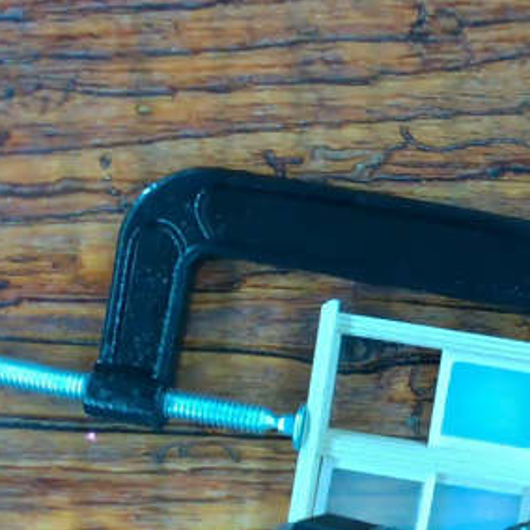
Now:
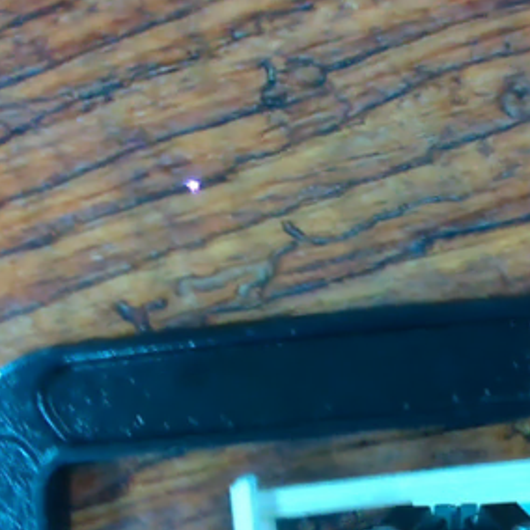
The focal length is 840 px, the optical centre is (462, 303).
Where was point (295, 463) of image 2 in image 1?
[363, 303]
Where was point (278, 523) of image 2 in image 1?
[343, 339]
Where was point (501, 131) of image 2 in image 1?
out of view
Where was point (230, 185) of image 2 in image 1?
[370, 88]
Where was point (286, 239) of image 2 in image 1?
[399, 140]
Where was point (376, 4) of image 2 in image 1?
out of view
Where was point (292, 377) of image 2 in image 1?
[382, 239]
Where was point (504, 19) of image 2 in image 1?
out of view
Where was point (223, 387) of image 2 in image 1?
[331, 232]
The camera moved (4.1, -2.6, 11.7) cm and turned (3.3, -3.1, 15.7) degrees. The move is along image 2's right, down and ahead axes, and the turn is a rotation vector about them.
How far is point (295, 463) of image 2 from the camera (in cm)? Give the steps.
Same point in image 1: (363, 303)
Lens distortion: small
With the camera's turn undone = (363, 303) rotated by (-3.3, 3.1, -15.7) degrees = (418, 371)
Disparity in x = 418 − 295 = 123 px
Pixels from centre = 418 − 462 = -44 px
Depth = (focal length × move right − pixels from centre × move ahead) / disparity = (840 × 4.1 − (-44) × 11.7) / 123 = (3444 − (-514.8)) / 123 = 3958.8 / 123 = 32.2 cm
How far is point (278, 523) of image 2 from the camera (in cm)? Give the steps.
Same point in image 1: (343, 339)
Lens distortion: small
With the camera's turn undone = (343, 339) rotated by (-3.3, 3.1, -15.7) degrees = (409, 411)
Disparity in x = 409 − 278 = 131 px
Pixels from centre = 409 − 462 = -53 px
Depth = (focal length × move right − pixels from centre × move ahead) / disparity = (840 × 4.1 − (-53) × 11.7) / 131 = (3444 − (-620.1)) / 131 = 4064.1 / 131 = 31.0 cm
